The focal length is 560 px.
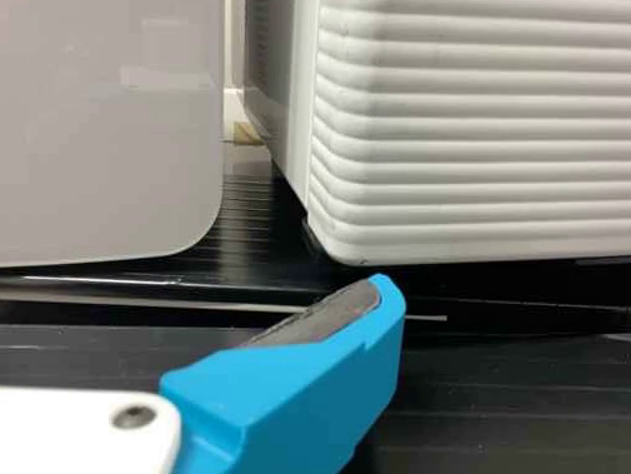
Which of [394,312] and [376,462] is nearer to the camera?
[394,312]

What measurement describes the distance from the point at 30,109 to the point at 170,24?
72 mm

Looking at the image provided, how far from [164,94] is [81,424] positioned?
0.207 m

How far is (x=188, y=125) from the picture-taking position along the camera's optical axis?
0.872ft

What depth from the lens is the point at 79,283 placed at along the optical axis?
0.289 meters

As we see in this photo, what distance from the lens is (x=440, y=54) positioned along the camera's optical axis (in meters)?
0.217

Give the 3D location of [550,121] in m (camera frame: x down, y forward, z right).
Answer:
(-0.048, 0.237, 0.098)

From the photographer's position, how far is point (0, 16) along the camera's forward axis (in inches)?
8.95

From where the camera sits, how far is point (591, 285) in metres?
0.321

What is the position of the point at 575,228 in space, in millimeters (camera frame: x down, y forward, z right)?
(-4, 263, 120)

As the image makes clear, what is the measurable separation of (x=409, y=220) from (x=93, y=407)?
0.189m

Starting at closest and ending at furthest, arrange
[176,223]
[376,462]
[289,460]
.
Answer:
1. [289,460]
2. [376,462]
3. [176,223]

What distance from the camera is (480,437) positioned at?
223 mm

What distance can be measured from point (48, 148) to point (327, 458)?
0.210 m

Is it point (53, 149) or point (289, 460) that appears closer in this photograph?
point (289, 460)

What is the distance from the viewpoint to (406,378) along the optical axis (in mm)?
254

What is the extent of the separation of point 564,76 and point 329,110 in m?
0.096

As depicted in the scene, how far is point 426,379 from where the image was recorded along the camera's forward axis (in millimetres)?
253

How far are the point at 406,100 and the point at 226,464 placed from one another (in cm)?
17.3

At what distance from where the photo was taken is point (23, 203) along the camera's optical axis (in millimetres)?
267

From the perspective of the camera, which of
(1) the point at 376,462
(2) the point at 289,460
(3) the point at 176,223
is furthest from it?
(3) the point at 176,223

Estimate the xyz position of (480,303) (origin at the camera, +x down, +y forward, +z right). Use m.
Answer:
(0.035, 0.303, 0.088)
